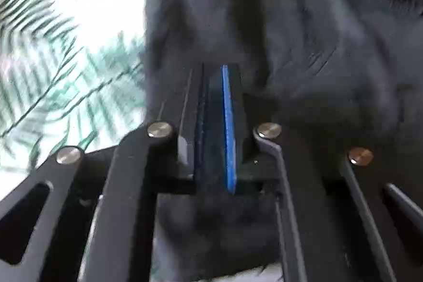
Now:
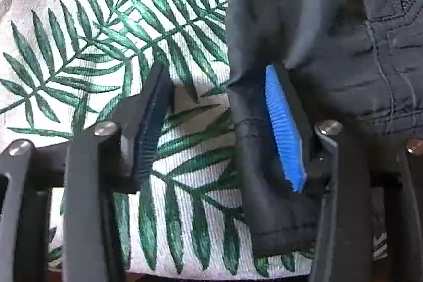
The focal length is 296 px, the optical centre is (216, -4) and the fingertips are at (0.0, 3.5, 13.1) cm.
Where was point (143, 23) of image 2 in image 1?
[80, 80]
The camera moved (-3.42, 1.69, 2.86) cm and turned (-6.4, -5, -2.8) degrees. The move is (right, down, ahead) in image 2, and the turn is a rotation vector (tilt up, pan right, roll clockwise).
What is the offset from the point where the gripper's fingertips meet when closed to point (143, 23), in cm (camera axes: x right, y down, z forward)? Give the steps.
In image 1: (80, 80)
Lens distortion: too large to triangulate
Depth ≈ 14.6 cm
Right of the camera = (x - centre x) * depth / focal length = (143 - 216) * 14.6 / 296 = -3.6 cm
Down from the camera = (y - centre y) * depth / focal length = (23 - (-4)) * 14.6 / 296 = 1.3 cm
From the fingertips = (right, down, depth) - fingertips = (-3.6, 1.3, 14.6) - (0.0, 3.5, 13.1) = (-3.6, -2.2, 1.5) cm
Between the fingers? no
